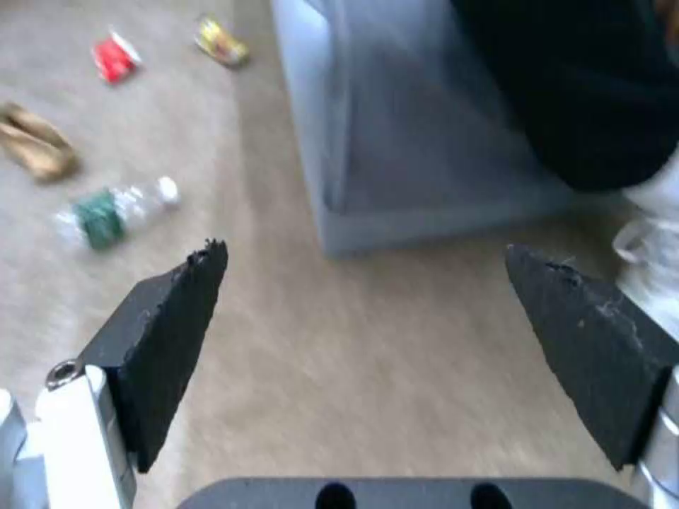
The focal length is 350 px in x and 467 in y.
[request] Is it the case that pixel (47, 59) lies farther from the camera than pixel (594, 224)?
[reply] yes
[request] Please compute the straight-line distance between pixel (1, 210) and pixel (47, 59). I need it in millimeters. Roughly is fine. Use a full sentence.
[reply] Pixel (47, 59) lies at a distance from pixel (1, 210) of about 509 millimeters.
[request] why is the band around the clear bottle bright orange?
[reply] the band around the bottle is actually green, not orange.
[request] Is it the bottle @ (117, 210) or pixel (171, 75) that's closer to the camera? Use a full sentence.
[reply] In the comparison between the bottle @ (117, 210) and pixel (171, 75), the closer to the camera is the bottle @ (117, 210).
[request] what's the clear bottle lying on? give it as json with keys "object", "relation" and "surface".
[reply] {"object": "clear bottle", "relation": "on", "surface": "beige floor"}
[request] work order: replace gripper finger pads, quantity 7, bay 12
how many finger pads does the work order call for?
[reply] 7 finger pads
[request] Measure the straight-line distance from the bottle @ (117, 210) to pixel (438, 411). I need it in millimeters. Roughly is fine. Use a full sentence.
[reply] The direct distance between the bottle @ (117, 210) and pixel (438, 411) works out to 546 millimeters.
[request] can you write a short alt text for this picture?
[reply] a gripper with two dark fingers hovers over a beige floor with scattered litter and a grey container nearby.
